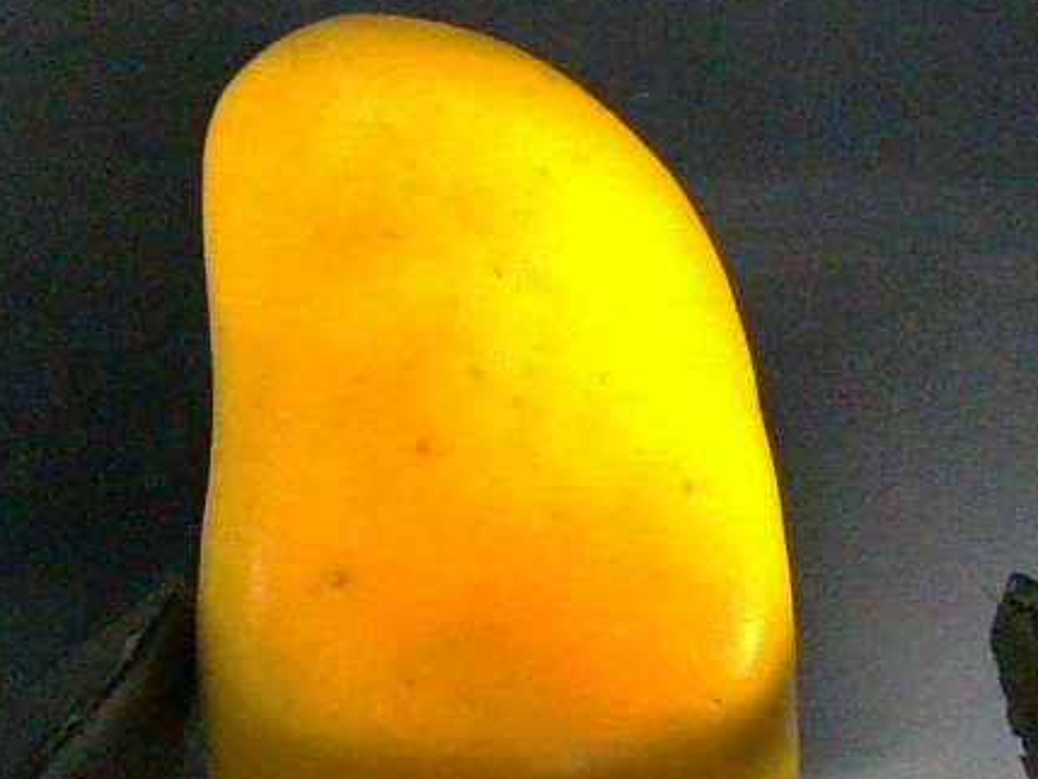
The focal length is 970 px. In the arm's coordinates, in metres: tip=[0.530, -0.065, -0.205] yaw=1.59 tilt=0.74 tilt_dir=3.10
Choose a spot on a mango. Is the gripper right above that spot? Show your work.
Mango: at (494, 492)
Going straight down, the gripper lands at: (570, 597)
Offset right in the image ≈ -0.009 m
Offset up in the image ≈ 0.009 m
Image right, in the arm's axes = (cos(yaw), sin(yaw)) = (cos(1.59), sin(1.59)) = (-0.019, 1.000)
Image up, in the arm's axes = (-sin(yaw), cos(yaw)) = (-1.000, -0.019)
Move = offset right × image right + offset up × image up = -0.009 × (-0.019, 1.000) + 0.009 × (-1.000, -0.019) = (-0.009, -0.009) m
New position = tip + move = (0.530, -0.065) + (-0.009, -0.009) = (0.521, -0.074) m
Distance to move = √((-0.009)² + (-0.009)²) = 0.013 m
Lined up (within 0.02 m)? 0.013 < 0.02, so yes
